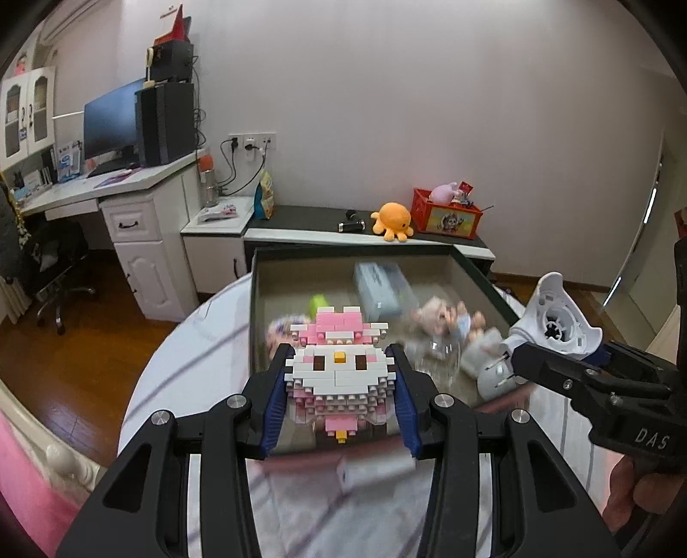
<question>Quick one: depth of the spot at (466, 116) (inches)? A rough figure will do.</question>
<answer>About 41 inches.</answer>
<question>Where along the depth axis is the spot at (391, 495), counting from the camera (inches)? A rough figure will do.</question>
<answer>About 6 inches.</answer>
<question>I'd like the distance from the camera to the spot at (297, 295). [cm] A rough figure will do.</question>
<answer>About 33 centimetres.</answer>
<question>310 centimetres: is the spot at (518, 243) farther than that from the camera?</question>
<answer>No.</answer>
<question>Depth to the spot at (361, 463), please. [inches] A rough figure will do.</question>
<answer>About 6 inches.</answer>
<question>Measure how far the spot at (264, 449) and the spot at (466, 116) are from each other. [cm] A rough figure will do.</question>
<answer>About 151 centimetres.</answer>
